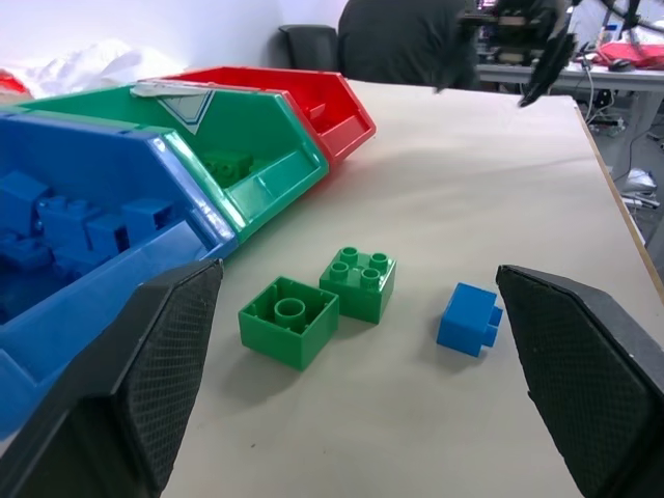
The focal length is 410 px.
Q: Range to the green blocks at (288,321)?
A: 0.173 m.
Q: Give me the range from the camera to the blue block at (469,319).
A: 0.180 m.
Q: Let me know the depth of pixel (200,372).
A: 0.087 m.
